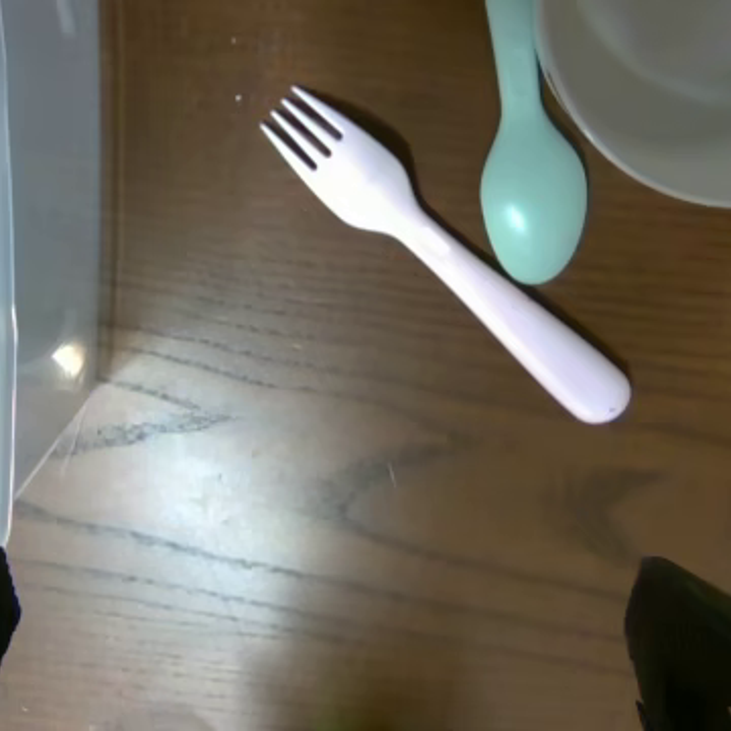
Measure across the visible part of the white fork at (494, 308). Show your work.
Real size ≈ 15.6 cm
Edge pixels: (284, 109), (612, 419)
Apparent size = √((612 − 284)² + (419 − 109)²) = 451 px
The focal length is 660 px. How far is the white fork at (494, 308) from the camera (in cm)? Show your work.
Depth = focal length × real size ÷ apparent size = 660 × 15.6 ÷ 451 = 22.8 cm
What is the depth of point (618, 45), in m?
0.203
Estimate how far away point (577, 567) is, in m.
0.262
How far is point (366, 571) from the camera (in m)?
0.267
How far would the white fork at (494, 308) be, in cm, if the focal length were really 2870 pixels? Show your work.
Depth = focal length × real size ÷ apparent size = 2870 × 15.6 ÷ 451 = 99.3 cm
